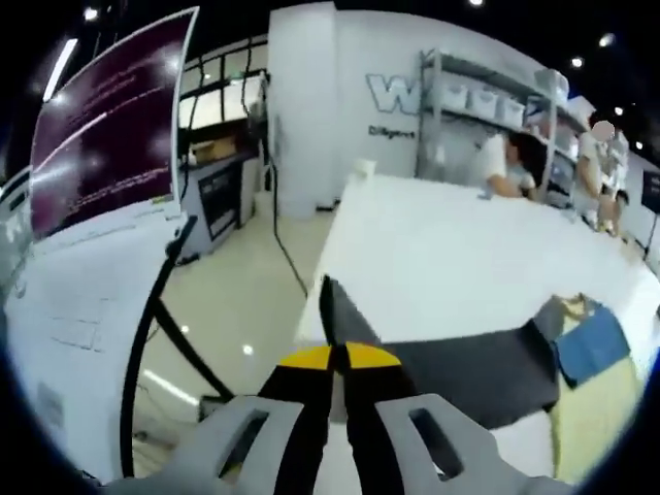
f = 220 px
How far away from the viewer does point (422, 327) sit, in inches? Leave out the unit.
9
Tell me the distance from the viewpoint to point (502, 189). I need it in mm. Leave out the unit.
762
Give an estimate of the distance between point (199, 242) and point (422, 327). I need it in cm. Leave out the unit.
190
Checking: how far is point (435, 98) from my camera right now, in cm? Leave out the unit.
149
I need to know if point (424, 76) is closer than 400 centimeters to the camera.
yes
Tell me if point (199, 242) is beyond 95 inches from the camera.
no
